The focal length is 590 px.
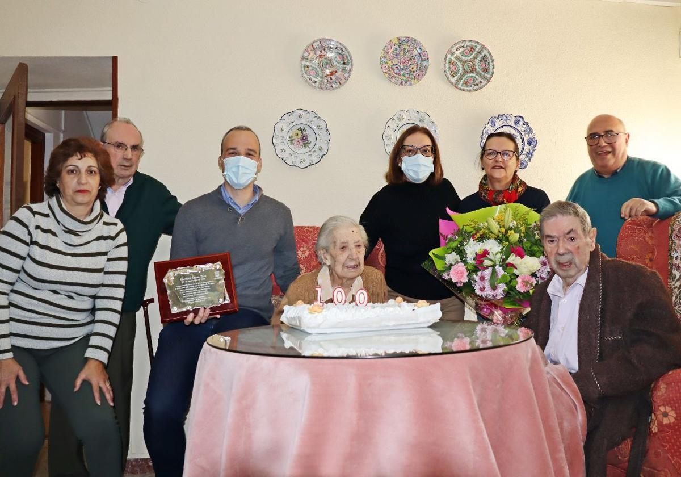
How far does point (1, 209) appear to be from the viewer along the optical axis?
9.61 feet

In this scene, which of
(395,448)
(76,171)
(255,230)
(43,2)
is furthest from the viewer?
(43,2)

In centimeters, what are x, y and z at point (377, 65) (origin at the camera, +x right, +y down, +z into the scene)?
(25, -117, 401)

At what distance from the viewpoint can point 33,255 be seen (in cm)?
225

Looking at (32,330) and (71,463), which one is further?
(71,463)

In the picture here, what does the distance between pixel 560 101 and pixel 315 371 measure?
3.44m

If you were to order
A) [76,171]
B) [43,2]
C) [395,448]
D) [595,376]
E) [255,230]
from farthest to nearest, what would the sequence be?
[43,2]
[255,230]
[76,171]
[595,376]
[395,448]

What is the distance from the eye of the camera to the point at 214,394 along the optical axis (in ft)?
5.33

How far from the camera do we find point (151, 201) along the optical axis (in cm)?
310

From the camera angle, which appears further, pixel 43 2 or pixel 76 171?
pixel 43 2

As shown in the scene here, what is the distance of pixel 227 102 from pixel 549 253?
2.51 meters

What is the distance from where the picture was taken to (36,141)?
555 cm

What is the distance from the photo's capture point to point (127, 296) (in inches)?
117

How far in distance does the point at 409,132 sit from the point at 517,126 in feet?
4.27

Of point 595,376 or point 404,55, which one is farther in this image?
point 404,55

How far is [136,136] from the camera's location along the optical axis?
10.3ft

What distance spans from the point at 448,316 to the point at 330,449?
1.63 metres

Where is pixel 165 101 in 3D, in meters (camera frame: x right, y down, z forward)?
(-1.13, -0.89, 3.84)

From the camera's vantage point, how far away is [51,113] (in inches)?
224

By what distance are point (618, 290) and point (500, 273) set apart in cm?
42

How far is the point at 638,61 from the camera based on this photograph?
4.27 metres

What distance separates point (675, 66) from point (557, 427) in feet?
11.9

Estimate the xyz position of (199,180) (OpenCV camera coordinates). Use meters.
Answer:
(-0.92, -0.38, 3.88)
